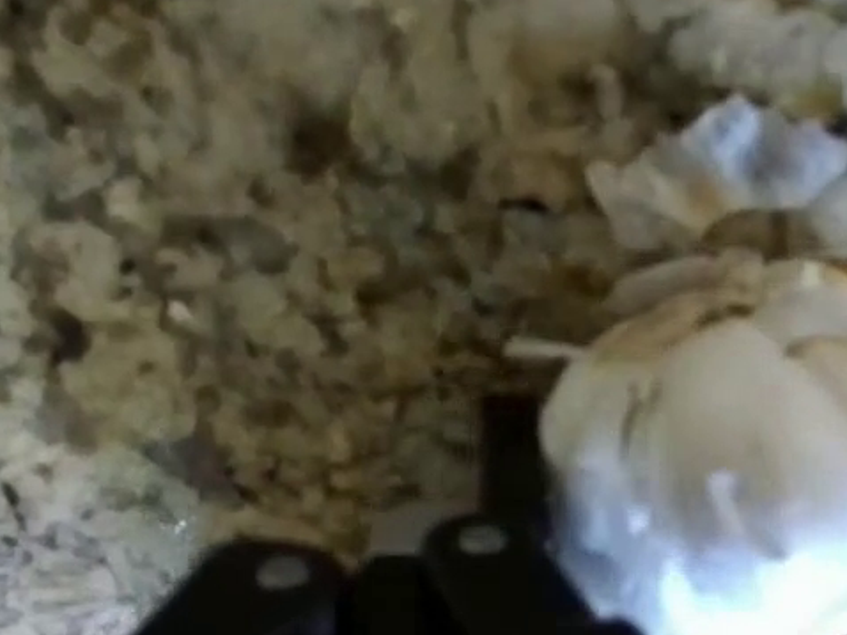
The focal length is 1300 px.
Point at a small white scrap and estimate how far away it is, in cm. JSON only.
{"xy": [750, 160], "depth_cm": 15.2}
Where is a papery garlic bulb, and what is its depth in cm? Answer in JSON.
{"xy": [750, 417], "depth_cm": 13.2}
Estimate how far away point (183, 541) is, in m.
0.191
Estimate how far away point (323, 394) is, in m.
0.176
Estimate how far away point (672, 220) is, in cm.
15.7
